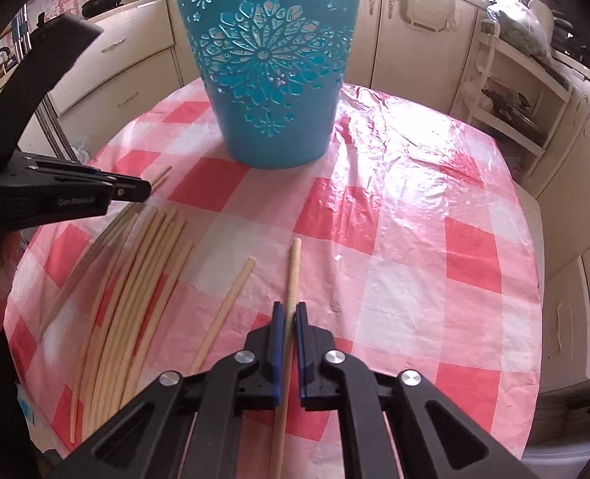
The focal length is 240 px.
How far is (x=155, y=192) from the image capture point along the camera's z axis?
7.23 inches

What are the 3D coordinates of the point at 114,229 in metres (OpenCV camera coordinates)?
(-0.149, -0.010, 0.160)

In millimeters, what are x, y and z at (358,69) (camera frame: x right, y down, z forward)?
(277, -740, 831)

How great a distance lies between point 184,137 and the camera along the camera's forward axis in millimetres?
229

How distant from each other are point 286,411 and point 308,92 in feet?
0.612

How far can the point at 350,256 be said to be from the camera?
0.148 meters

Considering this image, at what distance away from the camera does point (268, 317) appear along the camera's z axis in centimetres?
12.7

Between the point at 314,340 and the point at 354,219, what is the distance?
0.100m

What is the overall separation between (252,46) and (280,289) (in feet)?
0.469

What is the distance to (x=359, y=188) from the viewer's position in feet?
0.594

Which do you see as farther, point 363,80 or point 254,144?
point 363,80

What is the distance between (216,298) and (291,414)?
77 mm

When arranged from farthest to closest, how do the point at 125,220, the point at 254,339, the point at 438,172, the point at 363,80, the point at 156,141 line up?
the point at 363,80 > the point at 156,141 > the point at 438,172 > the point at 125,220 > the point at 254,339

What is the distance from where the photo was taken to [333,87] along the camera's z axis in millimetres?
146

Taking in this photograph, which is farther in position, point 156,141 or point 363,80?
point 363,80

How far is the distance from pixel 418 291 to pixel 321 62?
0.510ft

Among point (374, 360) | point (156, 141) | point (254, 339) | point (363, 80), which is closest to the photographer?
point (254, 339)

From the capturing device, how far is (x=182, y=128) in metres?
0.240

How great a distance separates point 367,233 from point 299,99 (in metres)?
0.101

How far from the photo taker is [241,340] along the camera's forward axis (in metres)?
0.119

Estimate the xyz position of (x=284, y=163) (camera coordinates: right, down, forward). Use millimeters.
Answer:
(-8, -62, 191)

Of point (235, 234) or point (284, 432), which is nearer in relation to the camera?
point (284, 432)

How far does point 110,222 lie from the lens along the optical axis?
0.547ft
